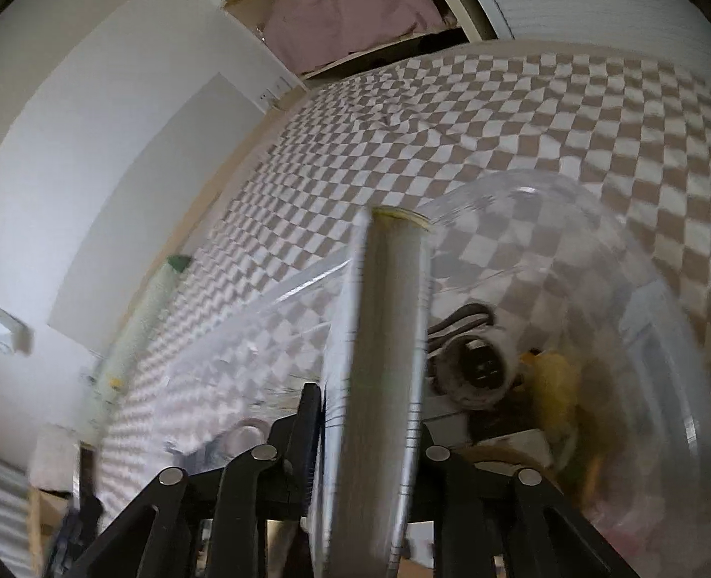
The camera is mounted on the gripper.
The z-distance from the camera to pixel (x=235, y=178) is 102.8 cm.
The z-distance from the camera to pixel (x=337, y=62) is 89.6 cm.
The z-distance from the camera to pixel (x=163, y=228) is 96.9 cm.
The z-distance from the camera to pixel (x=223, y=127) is 98.7 cm.
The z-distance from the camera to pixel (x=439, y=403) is 16.4 cm.
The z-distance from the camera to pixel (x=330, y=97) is 91.5 cm.
